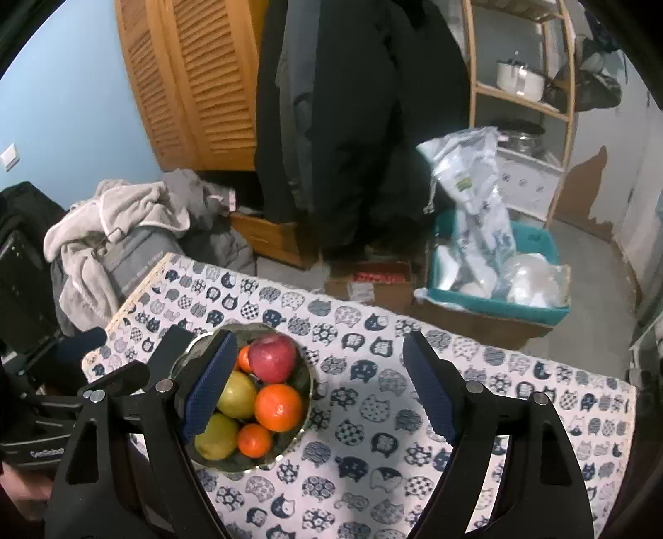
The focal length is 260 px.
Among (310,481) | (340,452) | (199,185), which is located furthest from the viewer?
(199,185)

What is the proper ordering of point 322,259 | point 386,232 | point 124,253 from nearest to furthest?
point 124,253 → point 386,232 → point 322,259

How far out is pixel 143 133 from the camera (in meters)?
0.86

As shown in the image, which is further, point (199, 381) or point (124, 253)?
point (124, 253)

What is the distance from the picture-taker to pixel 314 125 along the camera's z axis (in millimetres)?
454

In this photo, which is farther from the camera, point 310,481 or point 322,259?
point 322,259

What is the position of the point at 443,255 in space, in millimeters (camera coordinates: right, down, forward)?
(287, -30, 547)

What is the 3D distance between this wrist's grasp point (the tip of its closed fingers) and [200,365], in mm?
64

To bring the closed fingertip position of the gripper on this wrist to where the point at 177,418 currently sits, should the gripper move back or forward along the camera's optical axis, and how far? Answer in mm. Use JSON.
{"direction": "back", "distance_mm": 66}

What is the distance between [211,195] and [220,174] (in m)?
0.13

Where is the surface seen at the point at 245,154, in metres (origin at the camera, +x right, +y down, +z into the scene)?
(-0.235, -0.355, 0.721)

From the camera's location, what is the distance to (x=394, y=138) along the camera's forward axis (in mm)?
468

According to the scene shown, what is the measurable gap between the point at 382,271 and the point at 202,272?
21.39 inches

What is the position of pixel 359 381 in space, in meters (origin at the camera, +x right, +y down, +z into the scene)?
(0.054, 0.157, 0.327)

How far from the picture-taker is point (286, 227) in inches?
34.05

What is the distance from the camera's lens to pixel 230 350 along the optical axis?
0.342 feet

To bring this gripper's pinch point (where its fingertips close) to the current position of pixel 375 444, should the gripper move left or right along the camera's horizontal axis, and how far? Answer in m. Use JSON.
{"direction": "right", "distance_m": 0.069}

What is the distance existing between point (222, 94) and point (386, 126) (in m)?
0.50

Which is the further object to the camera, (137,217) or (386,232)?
(386,232)

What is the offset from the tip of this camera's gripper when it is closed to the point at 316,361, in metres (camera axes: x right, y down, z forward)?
(-0.007, 0.108, 0.252)

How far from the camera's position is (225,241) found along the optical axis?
0.95 metres

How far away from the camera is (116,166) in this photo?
796mm

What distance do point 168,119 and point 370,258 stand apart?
958 mm

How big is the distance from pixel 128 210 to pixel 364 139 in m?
0.59

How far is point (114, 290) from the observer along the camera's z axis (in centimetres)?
49.0

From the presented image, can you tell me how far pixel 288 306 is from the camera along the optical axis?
44.4cm

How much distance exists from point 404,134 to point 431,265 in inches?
11.01
